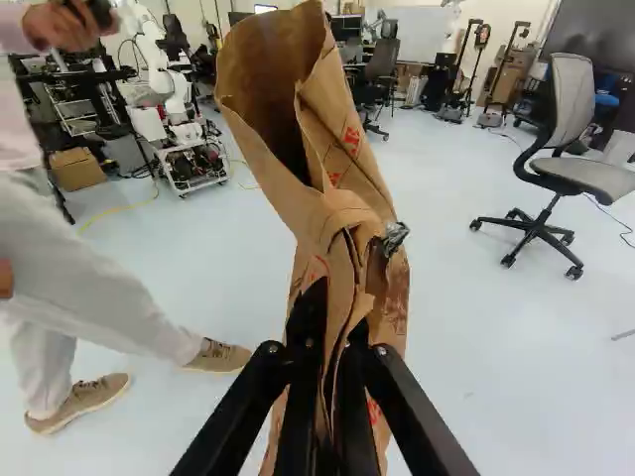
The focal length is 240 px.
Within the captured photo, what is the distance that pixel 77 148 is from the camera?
216.4 cm

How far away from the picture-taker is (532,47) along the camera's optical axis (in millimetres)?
4751

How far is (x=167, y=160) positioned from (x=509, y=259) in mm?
2409

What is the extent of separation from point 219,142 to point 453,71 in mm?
4991

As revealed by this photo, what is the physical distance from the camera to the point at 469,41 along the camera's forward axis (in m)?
4.392

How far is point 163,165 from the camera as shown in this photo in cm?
161.7

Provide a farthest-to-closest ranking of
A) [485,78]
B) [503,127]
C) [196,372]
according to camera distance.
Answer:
[485,78], [503,127], [196,372]

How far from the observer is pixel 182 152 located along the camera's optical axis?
5.745 feet

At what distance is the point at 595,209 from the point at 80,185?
182.64 inches

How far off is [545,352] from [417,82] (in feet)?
19.421

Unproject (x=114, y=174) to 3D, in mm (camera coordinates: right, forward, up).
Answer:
(-2065, 2261, 710)

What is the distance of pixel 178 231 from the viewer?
1609mm

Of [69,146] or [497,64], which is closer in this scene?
[69,146]

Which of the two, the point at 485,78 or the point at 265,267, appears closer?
the point at 265,267

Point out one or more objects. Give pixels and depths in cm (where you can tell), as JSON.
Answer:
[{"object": "brown grocery bag", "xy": [342, 129]}, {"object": "cardboard box", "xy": [76, 169], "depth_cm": 197.8}]

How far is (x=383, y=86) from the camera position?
2.612 meters

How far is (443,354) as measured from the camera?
1.028 m

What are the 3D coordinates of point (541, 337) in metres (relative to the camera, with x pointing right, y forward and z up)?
(1.021, 1.101, -0.433)
